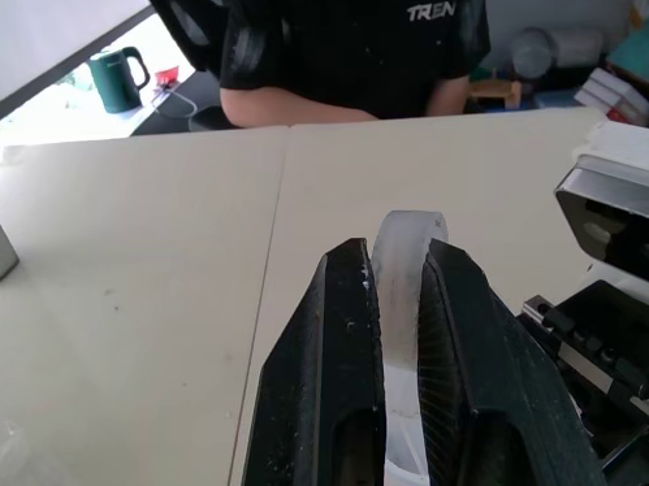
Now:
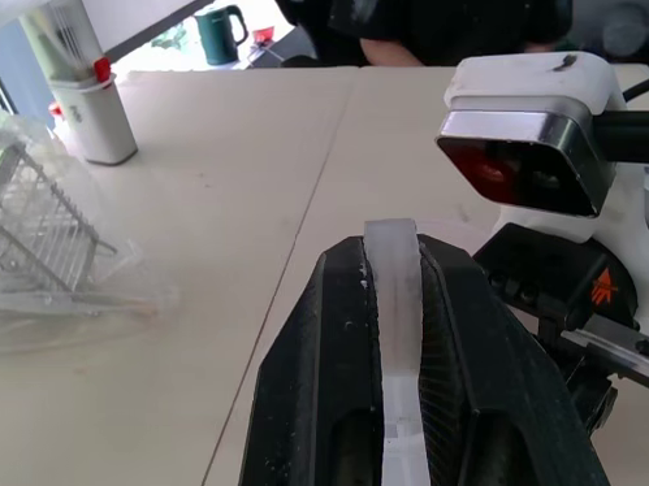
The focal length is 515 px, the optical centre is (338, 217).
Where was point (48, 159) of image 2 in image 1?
out of view
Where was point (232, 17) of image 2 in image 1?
[130, 59]
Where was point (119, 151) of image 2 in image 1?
out of view
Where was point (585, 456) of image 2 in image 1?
on the gripper
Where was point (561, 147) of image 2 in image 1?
moved
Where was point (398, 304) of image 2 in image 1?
moved
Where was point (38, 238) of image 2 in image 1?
out of view
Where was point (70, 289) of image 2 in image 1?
out of view
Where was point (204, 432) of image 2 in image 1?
out of view
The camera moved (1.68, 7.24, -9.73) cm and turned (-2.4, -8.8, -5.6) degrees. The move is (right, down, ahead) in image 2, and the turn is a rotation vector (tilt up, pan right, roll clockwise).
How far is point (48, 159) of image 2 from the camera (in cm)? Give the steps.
In image 1: out of view, so can't triangulate
Depth ~ 35.4 cm
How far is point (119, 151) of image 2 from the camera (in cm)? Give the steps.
In image 1: out of view, so can't triangulate
Depth ~ 57.4 cm
